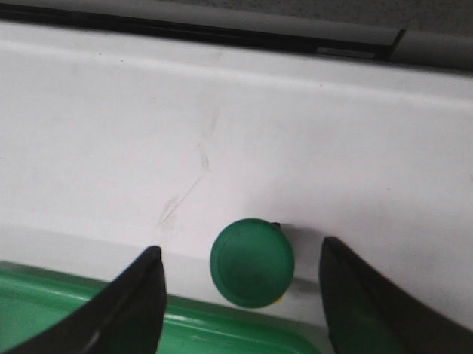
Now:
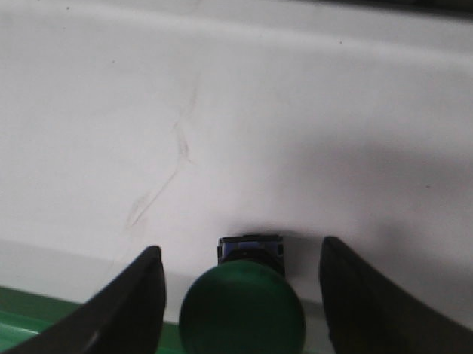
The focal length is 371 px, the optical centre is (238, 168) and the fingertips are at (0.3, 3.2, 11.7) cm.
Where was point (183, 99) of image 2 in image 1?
[205, 126]
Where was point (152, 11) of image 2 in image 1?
[184, 63]
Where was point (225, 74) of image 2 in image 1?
[237, 108]
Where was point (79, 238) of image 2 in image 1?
[121, 231]
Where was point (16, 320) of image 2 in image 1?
[70, 289]
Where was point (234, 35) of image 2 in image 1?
[244, 80]
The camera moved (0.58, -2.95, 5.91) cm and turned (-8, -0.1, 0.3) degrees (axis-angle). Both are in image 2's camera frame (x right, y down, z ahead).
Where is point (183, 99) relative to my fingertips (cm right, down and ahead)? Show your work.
Match in image 1: (205, 126)
Lens distortion: small
Corrected for the turn = (205, 126) rotated by (8, 0.1, -0.3) degrees = (204, 73)
Shift in y = 73 − 99 = -26 px
Pixels from centre = 73 − 168 = -95 px
Depth = (focal length × move down − pixels from centre × move ahead) ÷ shift = (371 × (-2.95) − (-95) × 5.91) ÷ (-26) = (-1094.45 − (-561.45)) ÷ (-26) = -533 ÷ (-26) = 20.5 cm
Right of the camera = (x − centre x) × depth ÷ focal length = (183 − 238) × 20.5 ÷ 371 = -3.0 cm
Down from the camera = (y − centre y) × depth ÷ focal length = (99 − 168) × 20.5 ÷ 371 = -3.8 cm
From the fingertips = (right, down, depth) − fingertips = (-3.0, -3.8, 20.5) − (0.3, 3.2, 11.7) = (-3.3, -7.0, 8.8) cm
Is that point where the fingertips would close? no
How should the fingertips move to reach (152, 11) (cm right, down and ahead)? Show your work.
Match in image 1: (184, 63)
Lens distortion: small
Corrected for the turn = (184, 63) rotated by (8, 0.1, -0.3) degrees = (181, 5)
Shift in x = 181 − 152 = 29 px
Pixels from centre = 181 − 238 = -57 px
Depth = (focal length × move right − pixels from centre × move ahead) ÷ shift = (371 × 0.58 − (-57) × 5.91) ÷ 29 = (215.18 − (-336.87)) ÷ 29 = 552.05 ÷ 29 = 19.0 cm
Right of the camera = (x − centre x) × depth ÷ focal length = (152 − 238) × 19.0 ÷ 371 = -4.4 cm
Down from the camera = (y − centre y) × depth ÷ focal length = (11 − 168) × 19.0 ÷ 371 = -8.0 cm
From the fingertips = (right, down, depth) − fingertips = (-4.4, -8.0, 19.0) − (0.3, 3.2, 11.7) = (-4.7, -11.2, 7.3) cm
Is that point where the fingertips would close? no
